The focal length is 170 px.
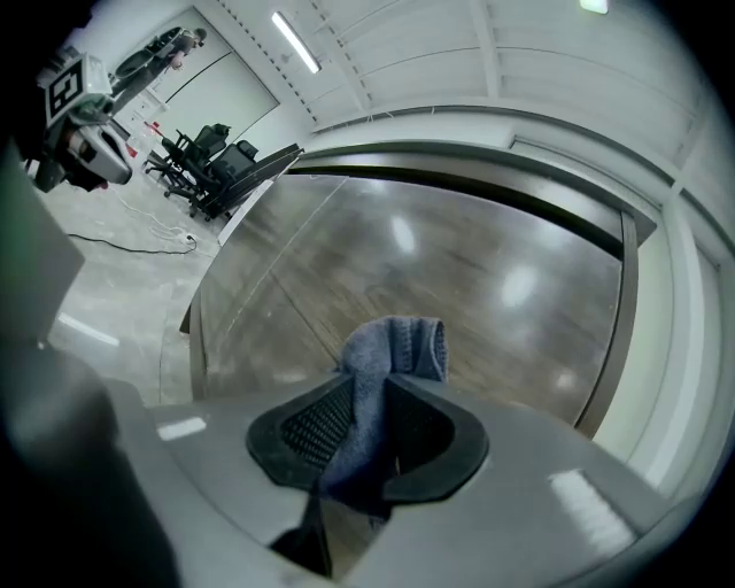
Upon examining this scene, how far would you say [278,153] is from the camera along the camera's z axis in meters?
1.969

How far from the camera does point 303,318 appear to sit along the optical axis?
0.559 feet

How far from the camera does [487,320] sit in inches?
3.99

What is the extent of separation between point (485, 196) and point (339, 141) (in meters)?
2.804

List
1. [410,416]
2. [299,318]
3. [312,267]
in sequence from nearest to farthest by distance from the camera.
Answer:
[410,416], [299,318], [312,267]

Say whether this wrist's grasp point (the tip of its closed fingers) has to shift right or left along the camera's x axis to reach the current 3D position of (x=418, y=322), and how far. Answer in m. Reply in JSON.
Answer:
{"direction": "right", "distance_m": 0.038}

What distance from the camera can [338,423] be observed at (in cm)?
8.2

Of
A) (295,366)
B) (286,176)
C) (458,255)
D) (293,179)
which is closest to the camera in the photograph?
(458,255)

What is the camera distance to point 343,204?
226 millimetres

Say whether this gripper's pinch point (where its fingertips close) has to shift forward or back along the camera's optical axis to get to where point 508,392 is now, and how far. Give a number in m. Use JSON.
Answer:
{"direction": "back", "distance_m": 0.028}

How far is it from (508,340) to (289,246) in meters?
0.279

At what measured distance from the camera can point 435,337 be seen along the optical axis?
10.5 centimetres

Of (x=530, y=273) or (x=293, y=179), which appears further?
(x=293, y=179)

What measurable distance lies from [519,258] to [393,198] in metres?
0.146

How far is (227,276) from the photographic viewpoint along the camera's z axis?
325mm

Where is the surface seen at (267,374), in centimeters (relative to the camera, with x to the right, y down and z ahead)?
(-11.5, 9.5, 16.1)

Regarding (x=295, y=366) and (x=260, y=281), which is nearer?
(x=295, y=366)

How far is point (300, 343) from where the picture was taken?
0.522ft

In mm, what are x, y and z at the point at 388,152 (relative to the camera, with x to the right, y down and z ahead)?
(29, -228, 242)

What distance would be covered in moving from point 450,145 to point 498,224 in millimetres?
145

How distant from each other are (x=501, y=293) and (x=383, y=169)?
23.3 centimetres

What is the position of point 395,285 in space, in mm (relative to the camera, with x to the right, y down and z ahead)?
(20, -3, 142)

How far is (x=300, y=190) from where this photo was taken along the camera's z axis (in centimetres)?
33.0

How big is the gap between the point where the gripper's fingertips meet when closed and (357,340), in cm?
1.9

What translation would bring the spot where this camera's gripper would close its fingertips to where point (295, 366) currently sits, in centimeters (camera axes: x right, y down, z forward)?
(-6.6, 2.3, 4.4)

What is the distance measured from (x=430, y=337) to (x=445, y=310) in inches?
0.97

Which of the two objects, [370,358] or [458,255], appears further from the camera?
[458,255]
